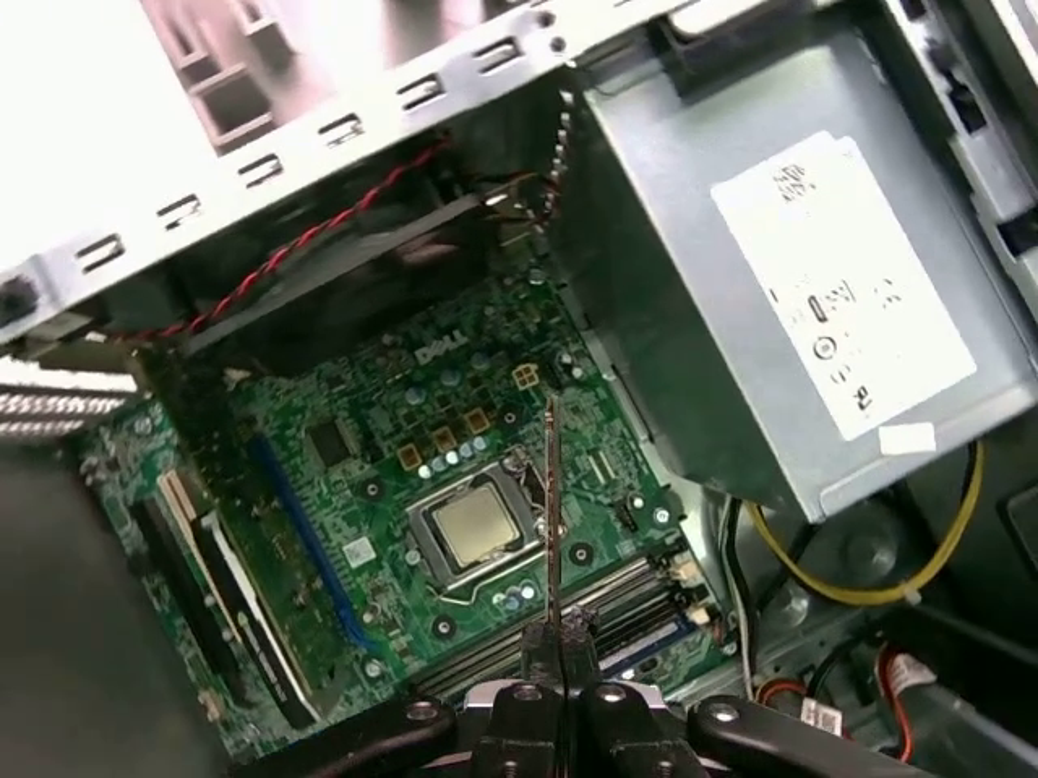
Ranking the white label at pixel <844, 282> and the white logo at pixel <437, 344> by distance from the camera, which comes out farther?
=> white logo
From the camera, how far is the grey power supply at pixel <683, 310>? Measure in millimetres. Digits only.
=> 187
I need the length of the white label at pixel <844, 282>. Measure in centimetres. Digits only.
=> 7.8
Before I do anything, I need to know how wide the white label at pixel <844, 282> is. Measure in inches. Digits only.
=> 1.7
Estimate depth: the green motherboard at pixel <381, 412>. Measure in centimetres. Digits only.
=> 31.4
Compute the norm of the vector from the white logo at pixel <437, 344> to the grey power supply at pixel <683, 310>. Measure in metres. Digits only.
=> 0.155
